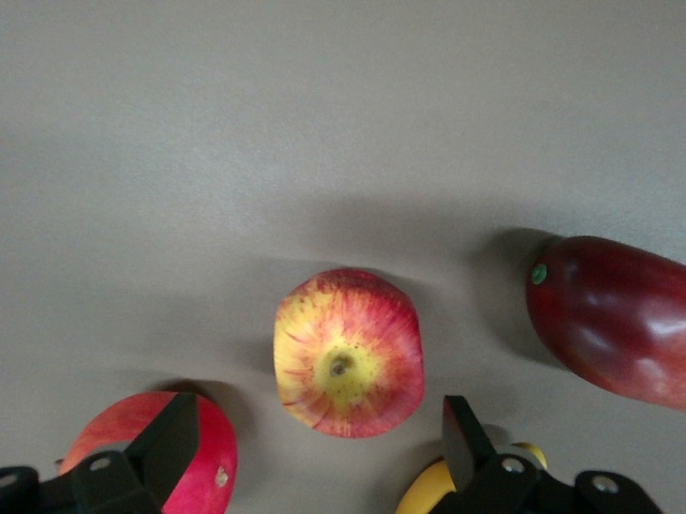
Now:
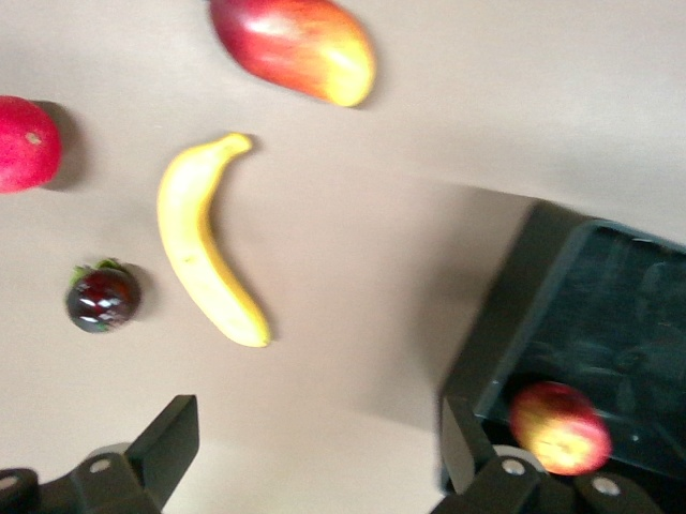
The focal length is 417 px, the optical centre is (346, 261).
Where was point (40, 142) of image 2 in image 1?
[227, 478]
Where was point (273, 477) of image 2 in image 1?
out of view
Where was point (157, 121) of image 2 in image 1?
hidden
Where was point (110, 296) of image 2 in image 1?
out of view
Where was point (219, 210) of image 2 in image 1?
out of view
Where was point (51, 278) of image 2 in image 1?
out of view
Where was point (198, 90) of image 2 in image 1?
[454, 372]
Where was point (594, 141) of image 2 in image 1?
out of view
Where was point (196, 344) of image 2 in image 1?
out of view
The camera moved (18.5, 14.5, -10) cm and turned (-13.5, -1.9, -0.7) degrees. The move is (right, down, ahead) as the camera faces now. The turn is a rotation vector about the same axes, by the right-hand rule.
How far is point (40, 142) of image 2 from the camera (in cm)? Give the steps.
In image 1: (227, 478)
Lens distortion: small
Without the rotation = (227, 478) rotated by (13.5, 1.9, 0.7) degrees = (249, 362)
Shift in y = 362 - 142 = 220 px
Pixels from centre = 362 - 261 = 101 px
Depth = (focal length * move down - pixels from centre * move ahead) / shift = (417 * 14.5 - 101 * (-10)) / 220 = (6046.5 - (-1010)) / 220 = 7056.5 / 220 = 32.1 cm
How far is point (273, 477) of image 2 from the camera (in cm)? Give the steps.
In image 1: out of view, so can't triangulate
Depth ≈ 47.9 cm
